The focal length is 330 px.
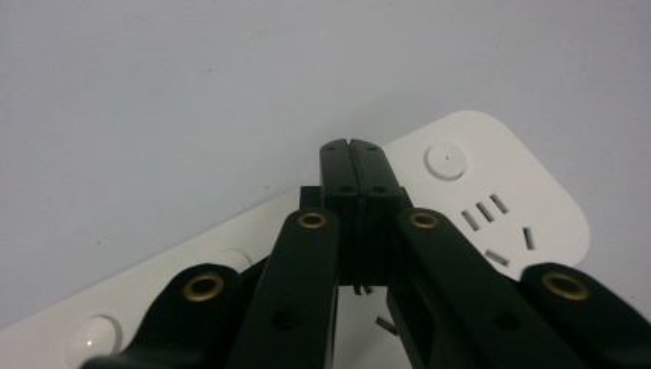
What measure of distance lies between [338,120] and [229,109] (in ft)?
0.189

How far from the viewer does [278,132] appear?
169mm

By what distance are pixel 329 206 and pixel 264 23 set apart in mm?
166

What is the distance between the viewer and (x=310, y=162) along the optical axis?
0.528 feet

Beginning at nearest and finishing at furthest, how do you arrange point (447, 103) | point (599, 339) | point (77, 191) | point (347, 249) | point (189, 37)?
point (599, 339) → point (347, 249) → point (77, 191) → point (447, 103) → point (189, 37)

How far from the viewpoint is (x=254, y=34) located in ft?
0.663

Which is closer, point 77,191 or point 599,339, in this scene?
point 599,339

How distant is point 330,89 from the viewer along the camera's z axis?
18.2 centimetres

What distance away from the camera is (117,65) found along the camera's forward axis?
0.623ft

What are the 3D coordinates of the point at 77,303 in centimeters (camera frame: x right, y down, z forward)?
(-7.7, 3.8, 10.4)

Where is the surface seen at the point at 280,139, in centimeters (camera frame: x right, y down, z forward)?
(-2.2, -2.2, 16.7)

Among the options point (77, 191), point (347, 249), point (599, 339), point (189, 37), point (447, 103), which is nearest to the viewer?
point (599, 339)

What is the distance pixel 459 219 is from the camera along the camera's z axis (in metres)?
0.115

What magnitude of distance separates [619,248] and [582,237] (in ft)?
0.168

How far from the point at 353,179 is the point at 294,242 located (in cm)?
2.7

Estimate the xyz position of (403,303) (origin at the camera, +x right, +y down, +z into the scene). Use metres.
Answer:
(0.018, 0.027, 0.076)

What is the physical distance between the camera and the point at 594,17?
0.691 ft

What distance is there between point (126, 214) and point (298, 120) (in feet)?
0.301

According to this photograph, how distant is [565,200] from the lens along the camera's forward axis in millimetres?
118

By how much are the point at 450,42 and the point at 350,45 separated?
61mm

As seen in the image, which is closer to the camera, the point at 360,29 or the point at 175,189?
the point at 175,189

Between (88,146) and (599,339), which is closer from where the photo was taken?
(599,339)

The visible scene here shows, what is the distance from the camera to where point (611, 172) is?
16.0 cm
